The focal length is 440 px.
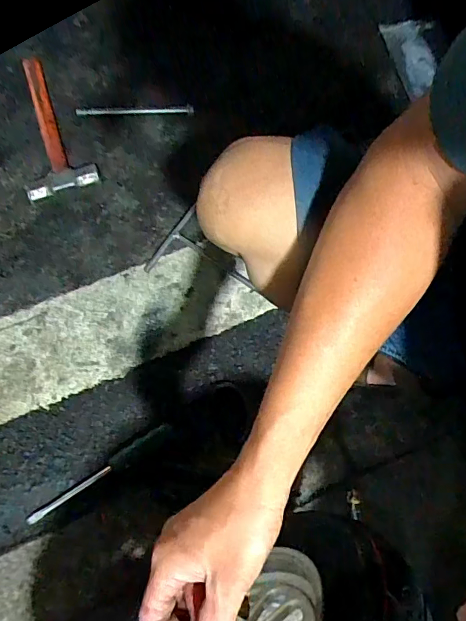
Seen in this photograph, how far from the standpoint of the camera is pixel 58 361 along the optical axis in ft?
2.13

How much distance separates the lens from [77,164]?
76.1 centimetres

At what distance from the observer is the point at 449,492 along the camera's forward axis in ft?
1.97

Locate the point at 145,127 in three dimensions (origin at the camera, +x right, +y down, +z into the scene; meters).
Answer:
(-0.156, -0.328, 0.789)

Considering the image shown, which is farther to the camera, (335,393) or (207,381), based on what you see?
(207,381)

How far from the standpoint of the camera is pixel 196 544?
287 mm

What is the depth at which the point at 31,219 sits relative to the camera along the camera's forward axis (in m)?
0.72

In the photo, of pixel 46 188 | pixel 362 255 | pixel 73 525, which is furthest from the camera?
pixel 46 188

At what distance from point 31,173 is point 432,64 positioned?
793 millimetres

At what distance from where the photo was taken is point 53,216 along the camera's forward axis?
28.37 inches

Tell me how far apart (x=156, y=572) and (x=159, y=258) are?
1.612 ft

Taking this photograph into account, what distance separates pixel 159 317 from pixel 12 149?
0.41 metres

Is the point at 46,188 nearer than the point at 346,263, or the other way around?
the point at 346,263

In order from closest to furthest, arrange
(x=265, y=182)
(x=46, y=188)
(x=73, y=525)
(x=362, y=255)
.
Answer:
1. (x=362, y=255)
2. (x=265, y=182)
3. (x=73, y=525)
4. (x=46, y=188)

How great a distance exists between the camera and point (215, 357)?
667 mm

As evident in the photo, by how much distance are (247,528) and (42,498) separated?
42.7cm

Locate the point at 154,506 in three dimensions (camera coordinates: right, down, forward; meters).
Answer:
(-0.108, 0.269, 0.603)

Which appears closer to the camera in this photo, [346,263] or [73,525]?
[346,263]

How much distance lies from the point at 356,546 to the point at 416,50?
0.87m

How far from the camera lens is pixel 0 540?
0.58m

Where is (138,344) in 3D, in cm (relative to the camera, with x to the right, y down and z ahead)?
(-14.2, 5.1, 66.2)

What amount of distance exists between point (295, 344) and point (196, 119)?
0.63m

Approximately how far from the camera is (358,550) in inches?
14.33
